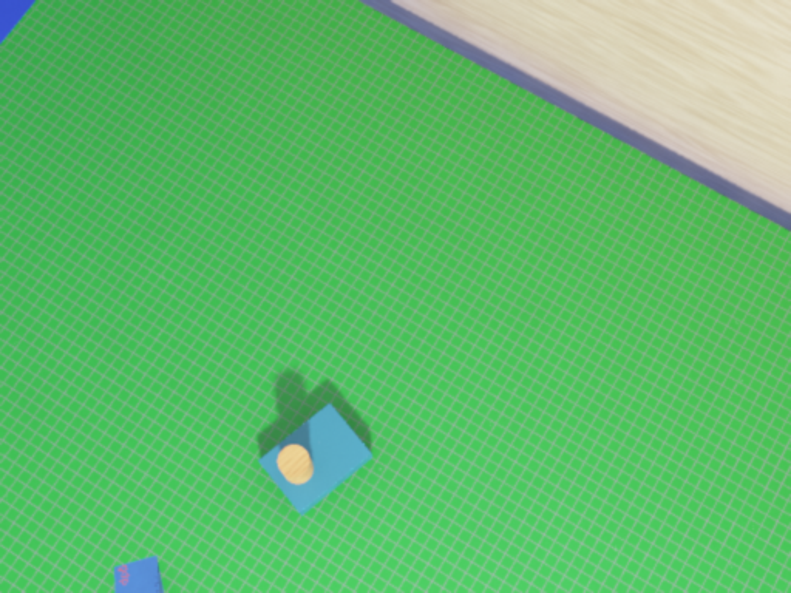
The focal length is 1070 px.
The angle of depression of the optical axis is 73 deg.
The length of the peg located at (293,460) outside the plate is 50 mm.
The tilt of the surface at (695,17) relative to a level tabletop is 90 deg.
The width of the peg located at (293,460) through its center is 30 mm.
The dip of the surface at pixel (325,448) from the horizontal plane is 0 deg.
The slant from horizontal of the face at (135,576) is 31 deg.
